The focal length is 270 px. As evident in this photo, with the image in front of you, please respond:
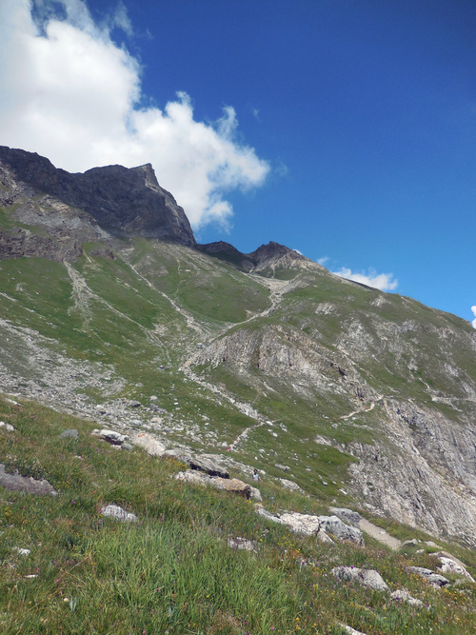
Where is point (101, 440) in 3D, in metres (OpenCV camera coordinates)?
(-7.13, 6.41, 14.21)

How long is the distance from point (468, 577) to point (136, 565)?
12.6m

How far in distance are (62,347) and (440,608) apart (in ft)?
225

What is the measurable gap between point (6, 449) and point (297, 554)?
343 inches

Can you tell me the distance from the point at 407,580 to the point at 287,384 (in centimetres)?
5497

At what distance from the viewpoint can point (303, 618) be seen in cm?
441

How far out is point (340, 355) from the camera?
76.4 m

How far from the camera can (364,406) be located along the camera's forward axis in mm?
63000

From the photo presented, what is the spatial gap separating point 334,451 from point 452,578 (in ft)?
126

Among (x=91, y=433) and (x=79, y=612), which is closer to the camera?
(x=79, y=612)

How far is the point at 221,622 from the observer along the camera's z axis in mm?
3670

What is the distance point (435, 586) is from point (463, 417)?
84.5 meters

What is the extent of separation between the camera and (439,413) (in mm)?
69000

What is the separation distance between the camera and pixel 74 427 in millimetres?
15188

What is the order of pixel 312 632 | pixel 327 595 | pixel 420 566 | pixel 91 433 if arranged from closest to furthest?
1. pixel 312 632
2. pixel 327 595
3. pixel 420 566
4. pixel 91 433

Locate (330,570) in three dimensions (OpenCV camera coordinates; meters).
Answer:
(2.42, 6.60, 7.10)

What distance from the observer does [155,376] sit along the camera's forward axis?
185ft

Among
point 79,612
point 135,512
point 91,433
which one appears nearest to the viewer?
point 79,612

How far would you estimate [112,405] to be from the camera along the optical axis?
39625mm

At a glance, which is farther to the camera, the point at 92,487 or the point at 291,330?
the point at 291,330

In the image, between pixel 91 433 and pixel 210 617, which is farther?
pixel 91 433

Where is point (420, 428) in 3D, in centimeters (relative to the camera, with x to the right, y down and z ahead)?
(4303, 2629, 6425)

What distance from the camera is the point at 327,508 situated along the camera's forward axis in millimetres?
18328
